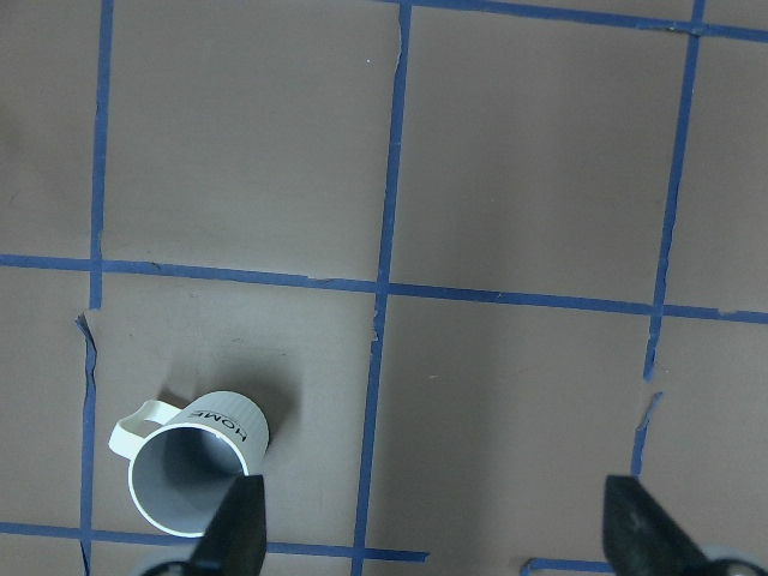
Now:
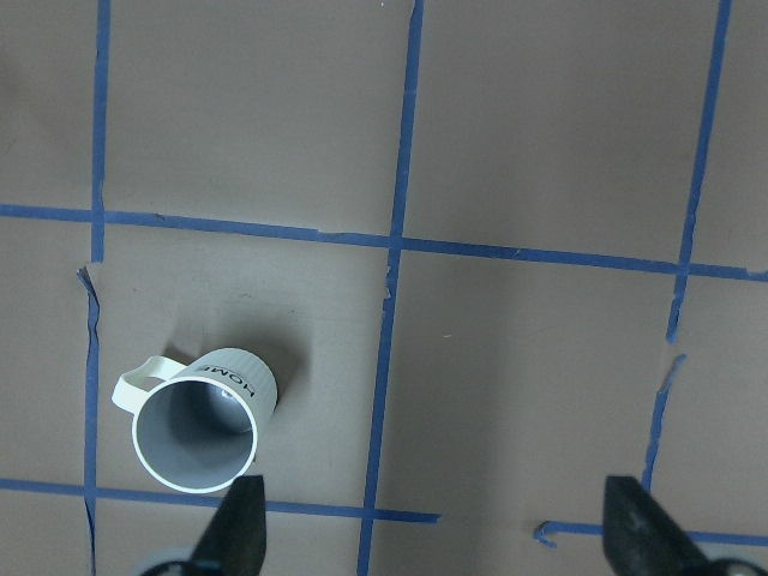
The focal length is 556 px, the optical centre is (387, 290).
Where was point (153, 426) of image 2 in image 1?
[148, 471]
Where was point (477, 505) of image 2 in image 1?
[465, 542]
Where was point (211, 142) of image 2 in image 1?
[206, 194]
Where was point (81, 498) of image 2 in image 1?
[76, 541]
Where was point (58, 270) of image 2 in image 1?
[56, 317]
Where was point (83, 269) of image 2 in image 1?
[81, 316]
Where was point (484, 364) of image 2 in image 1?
[469, 403]
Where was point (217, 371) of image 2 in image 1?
[210, 416]
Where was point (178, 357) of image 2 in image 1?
[172, 400]
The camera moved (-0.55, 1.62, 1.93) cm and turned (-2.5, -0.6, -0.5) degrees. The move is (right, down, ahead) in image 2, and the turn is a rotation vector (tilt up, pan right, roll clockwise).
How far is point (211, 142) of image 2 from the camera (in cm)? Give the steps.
Same point in image 1: (206, 194)
Lens distortion: small
With the camera's turn undone = (206, 194) rotated by (2.5, 0.6, 0.5) degrees = (212, 168)
Disparity in y = 168 - 142 = 26 px
Pixels from centre = 168 - 290 = -122 px
Depth = (focal length × move down - pixels from centre × move ahead) / disparity = (556 × 1.62 - (-122) × 1.93) / 26 = (900.72 - (-235.46)) / 26 = 1136.18 / 26 = 43.7 cm
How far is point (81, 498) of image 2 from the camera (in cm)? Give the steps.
Same point in image 1: (76, 541)
Lens distortion: small
With the camera's turn undone = (76, 541) rotated by (2.5, 0.6, 0.5) degrees = (87, 508)
Disparity in y = 508 - 498 = 10 px
Pixels from centre = 508 - 290 = 218 px
Depth = (focal length × move down - pixels from centre × move ahead) / disparity = (556 × 1.62 - 218 × 1.93) / 10 = (900.72 - 420.74) / 10 = 479.98 / 10 = 48.0 cm
